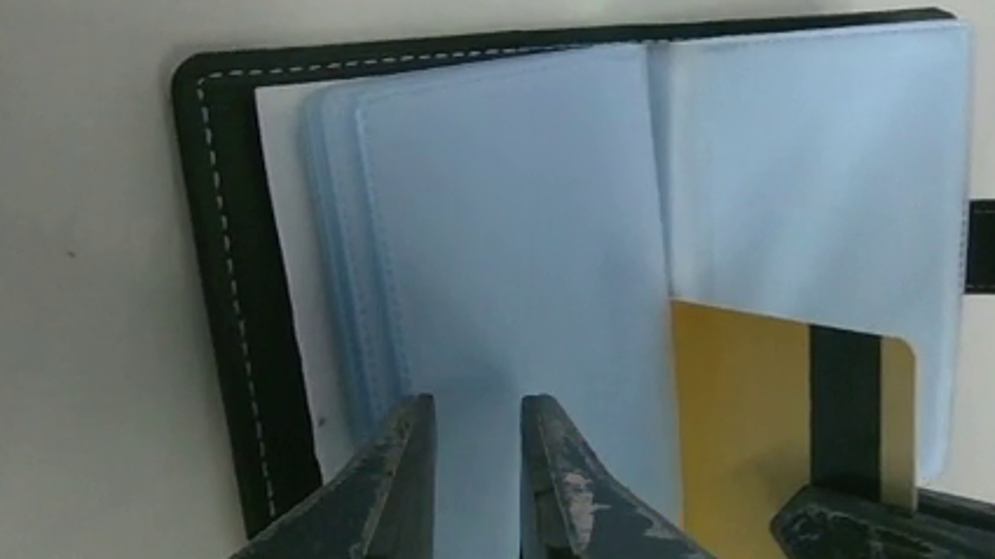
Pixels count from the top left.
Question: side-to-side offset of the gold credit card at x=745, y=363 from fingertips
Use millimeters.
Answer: The lateral shift required before the jaws line up with the gold credit card at x=745, y=363 is 44 mm to the right.

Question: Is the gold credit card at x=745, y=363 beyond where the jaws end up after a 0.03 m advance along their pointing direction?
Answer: No

